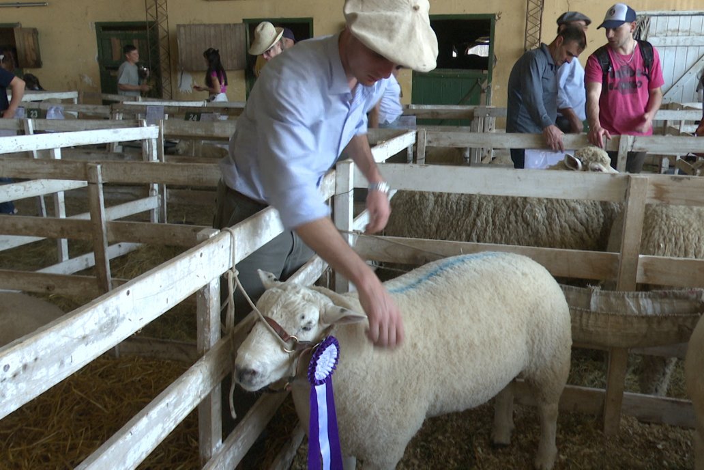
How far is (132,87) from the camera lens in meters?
11.0

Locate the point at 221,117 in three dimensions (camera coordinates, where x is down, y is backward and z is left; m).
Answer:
(-1.67, -8.14, 1.86)

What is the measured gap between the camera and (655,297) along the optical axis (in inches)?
96.3

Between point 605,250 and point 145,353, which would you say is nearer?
point 145,353

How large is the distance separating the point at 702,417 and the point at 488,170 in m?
1.24

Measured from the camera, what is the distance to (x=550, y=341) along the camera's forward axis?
2281 millimetres

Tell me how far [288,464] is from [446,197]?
7.24 feet

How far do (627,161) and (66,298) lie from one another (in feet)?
14.2

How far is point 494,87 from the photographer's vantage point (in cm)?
1191

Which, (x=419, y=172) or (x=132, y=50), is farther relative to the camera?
(x=132, y=50)

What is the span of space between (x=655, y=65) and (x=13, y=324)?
15.2ft

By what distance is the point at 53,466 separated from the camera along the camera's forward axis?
2.26 m

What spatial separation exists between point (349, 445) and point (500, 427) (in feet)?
3.23

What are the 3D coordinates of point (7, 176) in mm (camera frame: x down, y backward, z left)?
(-331, -3250, 1955)

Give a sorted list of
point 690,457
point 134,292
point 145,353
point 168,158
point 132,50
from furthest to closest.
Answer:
point 132,50
point 168,158
point 145,353
point 690,457
point 134,292

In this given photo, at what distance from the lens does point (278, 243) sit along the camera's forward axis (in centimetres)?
210

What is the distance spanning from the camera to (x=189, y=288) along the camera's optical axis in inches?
58.2

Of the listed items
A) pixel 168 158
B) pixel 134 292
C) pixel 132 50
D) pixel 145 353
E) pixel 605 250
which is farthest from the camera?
pixel 132 50

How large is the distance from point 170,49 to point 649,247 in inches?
513

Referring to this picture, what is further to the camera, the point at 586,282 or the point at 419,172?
the point at 586,282

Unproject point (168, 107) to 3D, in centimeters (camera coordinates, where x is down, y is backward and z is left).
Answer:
(-174, -784, 252)

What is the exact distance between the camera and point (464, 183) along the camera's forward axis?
2.61 metres

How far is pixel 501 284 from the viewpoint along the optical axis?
219cm
